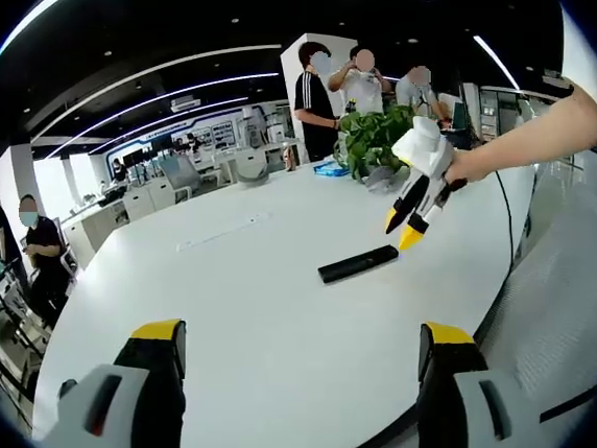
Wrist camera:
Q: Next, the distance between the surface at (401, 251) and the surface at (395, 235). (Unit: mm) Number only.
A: 61
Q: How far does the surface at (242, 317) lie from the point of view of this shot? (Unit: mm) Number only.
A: 312
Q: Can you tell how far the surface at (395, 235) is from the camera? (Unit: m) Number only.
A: 0.446
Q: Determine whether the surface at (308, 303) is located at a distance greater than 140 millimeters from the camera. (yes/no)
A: Yes
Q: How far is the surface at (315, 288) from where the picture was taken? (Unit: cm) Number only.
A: 34.9
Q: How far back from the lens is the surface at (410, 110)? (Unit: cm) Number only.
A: 69.2
